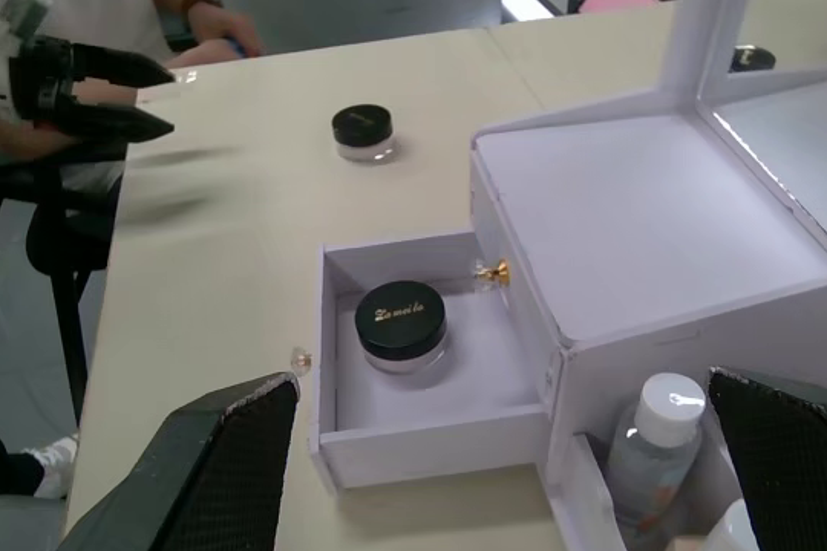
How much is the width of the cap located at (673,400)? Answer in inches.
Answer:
I'd estimate 0.9 in.
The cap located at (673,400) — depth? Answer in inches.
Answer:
About 9.0 in.
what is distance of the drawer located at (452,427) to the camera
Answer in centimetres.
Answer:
29.6 cm or so.
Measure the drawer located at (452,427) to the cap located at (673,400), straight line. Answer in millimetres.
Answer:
Just about 109 mm.
